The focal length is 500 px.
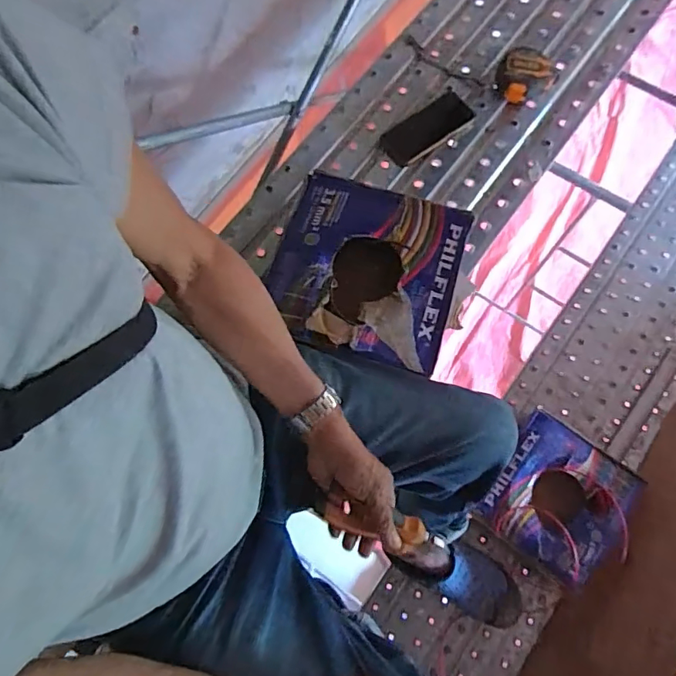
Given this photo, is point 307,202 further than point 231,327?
Yes

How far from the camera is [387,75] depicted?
3.035 feet

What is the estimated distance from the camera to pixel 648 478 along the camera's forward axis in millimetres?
1026

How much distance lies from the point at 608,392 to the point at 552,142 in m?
0.596

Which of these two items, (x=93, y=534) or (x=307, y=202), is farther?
(x=307, y=202)

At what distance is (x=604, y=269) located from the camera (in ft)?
4.061

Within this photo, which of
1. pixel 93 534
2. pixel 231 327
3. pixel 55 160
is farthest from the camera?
pixel 231 327

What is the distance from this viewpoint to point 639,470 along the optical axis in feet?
3.454

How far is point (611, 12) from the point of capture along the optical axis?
0.930 metres

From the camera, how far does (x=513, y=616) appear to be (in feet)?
3.175

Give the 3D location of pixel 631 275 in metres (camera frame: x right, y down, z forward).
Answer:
(0.724, -0.155, 1.221)

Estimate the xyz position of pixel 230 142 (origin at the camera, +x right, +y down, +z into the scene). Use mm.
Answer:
(-257, -466, 1182)

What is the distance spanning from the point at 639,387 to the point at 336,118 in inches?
35.11

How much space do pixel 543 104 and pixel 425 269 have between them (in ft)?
1.444

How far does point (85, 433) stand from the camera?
0.294m

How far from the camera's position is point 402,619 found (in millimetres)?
1018

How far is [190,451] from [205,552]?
0.367ft

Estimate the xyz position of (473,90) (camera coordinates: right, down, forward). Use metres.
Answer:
(0.247, -0.451, 0.904)

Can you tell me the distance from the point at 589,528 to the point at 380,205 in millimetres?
766

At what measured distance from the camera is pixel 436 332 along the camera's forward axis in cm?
69.3

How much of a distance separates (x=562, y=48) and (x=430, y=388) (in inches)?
28.44

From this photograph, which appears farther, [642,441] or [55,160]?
[642,441]

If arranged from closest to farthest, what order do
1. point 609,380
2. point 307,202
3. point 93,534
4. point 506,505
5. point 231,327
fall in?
point 93,534 → point 231,327 → point 307,202 → point 506,505 → point 609,380
